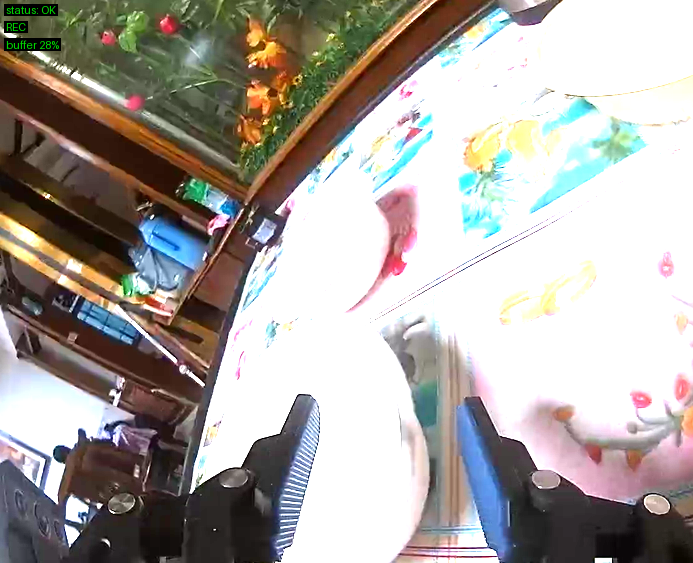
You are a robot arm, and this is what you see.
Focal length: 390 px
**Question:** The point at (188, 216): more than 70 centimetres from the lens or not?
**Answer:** yes

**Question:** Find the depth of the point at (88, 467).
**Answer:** 106.8 centimetres

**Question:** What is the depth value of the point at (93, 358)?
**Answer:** 314.7 centimetres

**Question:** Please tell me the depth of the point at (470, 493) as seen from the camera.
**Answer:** 13.5 centimetres

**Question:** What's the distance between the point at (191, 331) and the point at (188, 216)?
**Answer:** 87.0 centimetres

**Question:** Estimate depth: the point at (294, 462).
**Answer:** 8.7 centimetres

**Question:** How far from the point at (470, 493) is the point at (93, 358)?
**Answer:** 398.6 centimetres

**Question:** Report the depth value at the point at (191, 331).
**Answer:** 219.5 centimetres

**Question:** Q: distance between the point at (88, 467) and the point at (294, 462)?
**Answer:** 149.5 centimetres

